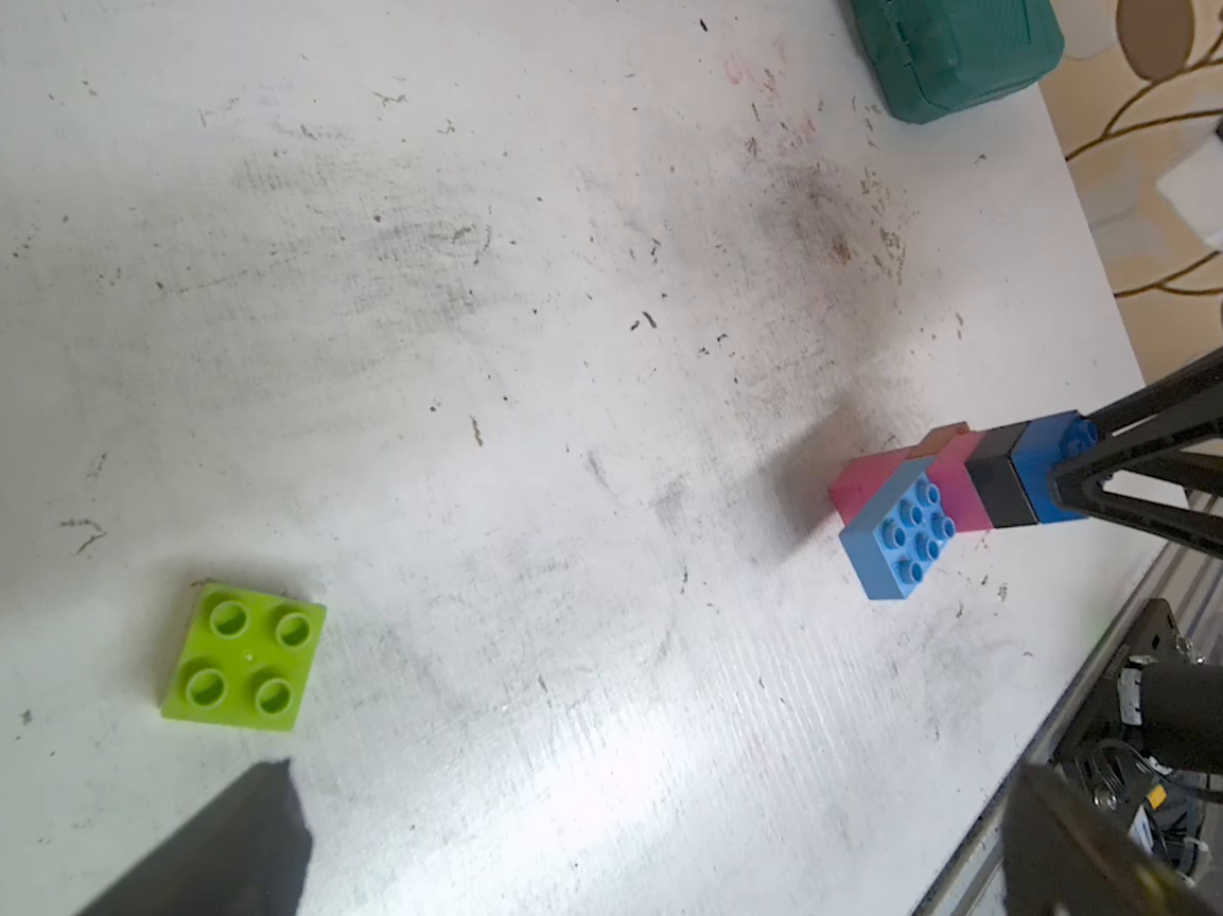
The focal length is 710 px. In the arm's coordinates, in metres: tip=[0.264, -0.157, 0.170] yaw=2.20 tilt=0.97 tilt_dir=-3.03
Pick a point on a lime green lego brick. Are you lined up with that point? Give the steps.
Lime green lego brick: at (242, 672)
Where the gripper would land, going straight down: (351, 725)
Offset right in the image ≈ -0.035 m
Offset up in the image ≈ 0.015 m
Image right, in the arm's axes = (cos(yaw), sin(yaw)) = (cos(2.20), sin(2.20)) = (-0.589, 0.808)
Image up, in the arm's axes = (-sin(yaw), cos(yaw)) = (-0.808, -0.589)
Move = offset right × image right + offset up × image up = -0.035 × (-0.589, 0.808) + 0.015 × (-0.808, -0.589) = (0.008, -0.037) m
Target = tip + move = (0.264, -0.157) + (0.008, -0.037) = (0.272, -0.194) m
Length of the move = √(0.008² + (-0.037)²) = 0.038 m
Lined up (within 0.02 m)? 0.038 ≥ 0.02, so no
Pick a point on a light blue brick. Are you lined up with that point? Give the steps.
Light blue brick: at (900, 535)
Where the gripper would land, going straight down: (351, 725)
Offset right in the image ≈ 0.204 m
Offset up in the image ≈ 0.064 m
Image right, in the arm's axes = (cos(yaw), sin(yaw)) = (cos(2.20), sin(2.20)) = (-0.589, 0.808)
Image up, in the arm's axes = (-sin(yaw), cos(yaw)) = (-0.808, -0.589)
Move = offset right × image right + offset up × image up = 0.204 × (-0.589, 0.808) + 0.064 × (-0.808, -0.589) = (-0.172, 0.127) m
Target = tip + move = (0.264, -0.157) + (-0.172, 0.127) = (0.092, -0.030) m
Length of the move = √((-0.172)² + 0.127²) = 0.214 m
Lined up (within 0.02 m)? 0.214 ≥ 0.02, so no
